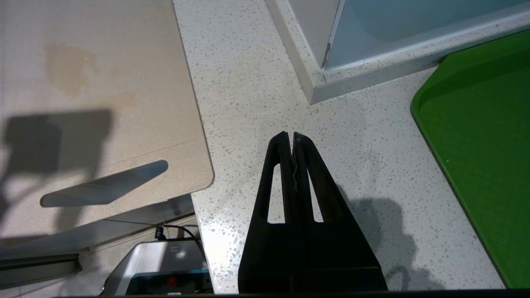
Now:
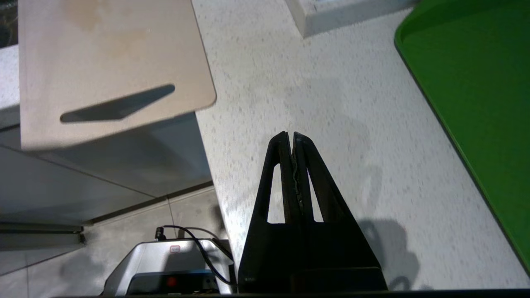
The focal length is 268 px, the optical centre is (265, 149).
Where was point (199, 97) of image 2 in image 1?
[195, 178]
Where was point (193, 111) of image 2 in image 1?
[188, 194]
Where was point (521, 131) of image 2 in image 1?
out of view
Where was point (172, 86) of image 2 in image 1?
[165, 162]
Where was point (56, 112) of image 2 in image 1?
[32, 198]
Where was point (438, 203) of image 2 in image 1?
out of view
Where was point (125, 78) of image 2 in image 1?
[112, 153]
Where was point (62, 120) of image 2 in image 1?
[42, 205]
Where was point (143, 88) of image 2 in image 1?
[133, 166]
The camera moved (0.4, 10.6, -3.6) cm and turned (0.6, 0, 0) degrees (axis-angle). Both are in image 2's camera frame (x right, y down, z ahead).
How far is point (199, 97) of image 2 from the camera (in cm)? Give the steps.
Match in image 1: (195, 178)
Lens distortion: small
Corrected for the turn = (195, 178) rotated by (-0.6, 0, 0) degrees = (195, 181)
Shift in y = 181 - 97 = 84 px
Pixels from centre = 181 - 149 = 32 px
Depth = (focal length * move down - pixels from centre * move ahead) / shift = (268 * 10.6 - 32 * (-3.6)) / 84 = (2840.8 - (-115.2)) / 84 = 2956 / 84 = 35.2 cm
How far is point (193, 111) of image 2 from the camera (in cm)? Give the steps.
Match in image 1: (188, 194)
Lens distortion: small
Corrected for the turn = (188, 194) rotated by (-0.6, 0, 0) degrees = (188, 197)
Shift in y = 197 - 111 = 86 px
Pixels from centre = 197 - 149 = 48 px
Depth = (focal length * move down - pixels from centre * move ahead) / shift = (268 * 10.6 - 48 * (-3.6)) / 86 = (2840.8 - (-172.8)) / 86 = 3013.6 / 86 = 35.0 cm
